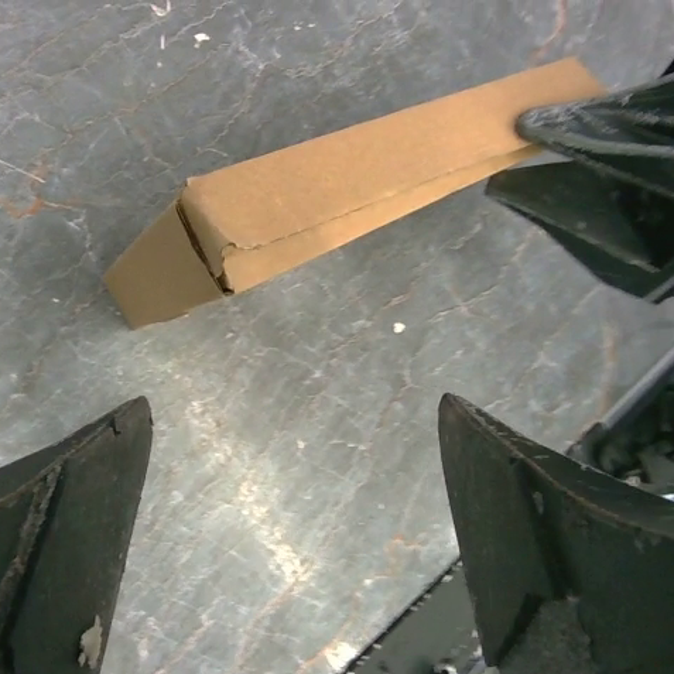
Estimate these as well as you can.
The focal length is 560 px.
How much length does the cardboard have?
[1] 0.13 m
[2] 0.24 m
2
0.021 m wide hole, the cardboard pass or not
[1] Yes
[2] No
2
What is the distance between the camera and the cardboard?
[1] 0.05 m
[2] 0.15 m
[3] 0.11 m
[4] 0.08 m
2
